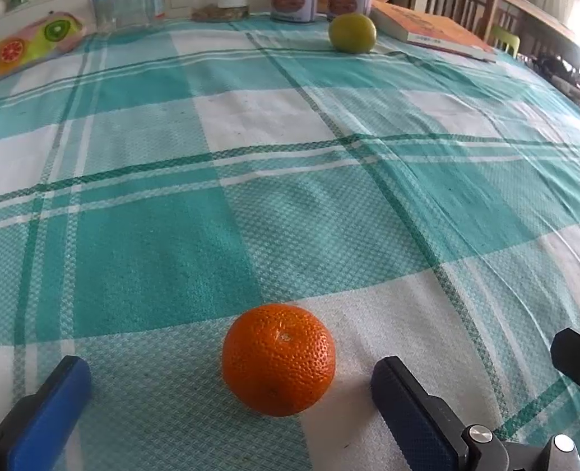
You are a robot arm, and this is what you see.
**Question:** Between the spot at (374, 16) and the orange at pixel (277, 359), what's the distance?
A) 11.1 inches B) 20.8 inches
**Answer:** B

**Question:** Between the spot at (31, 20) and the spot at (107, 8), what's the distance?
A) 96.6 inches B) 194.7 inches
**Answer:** A

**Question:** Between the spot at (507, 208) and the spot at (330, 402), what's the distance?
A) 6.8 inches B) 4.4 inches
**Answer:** A

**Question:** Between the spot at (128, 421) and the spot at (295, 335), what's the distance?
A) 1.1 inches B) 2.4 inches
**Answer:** B

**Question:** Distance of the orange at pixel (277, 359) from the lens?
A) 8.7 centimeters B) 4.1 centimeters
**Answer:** A

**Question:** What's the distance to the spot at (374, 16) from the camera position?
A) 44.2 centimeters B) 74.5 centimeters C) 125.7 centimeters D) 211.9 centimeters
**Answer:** A

